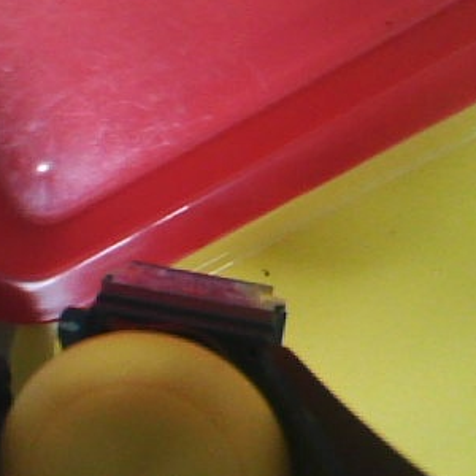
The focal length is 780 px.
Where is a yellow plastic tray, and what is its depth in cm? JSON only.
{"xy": [465, 362], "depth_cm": 22.8}
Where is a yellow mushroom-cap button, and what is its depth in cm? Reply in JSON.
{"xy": [145, 462], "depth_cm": 8.8}
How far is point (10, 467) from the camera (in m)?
0.093
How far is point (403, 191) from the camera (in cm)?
22.6
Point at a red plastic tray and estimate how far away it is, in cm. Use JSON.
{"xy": [259, 32], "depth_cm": 22.7}
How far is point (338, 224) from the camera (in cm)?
22.8
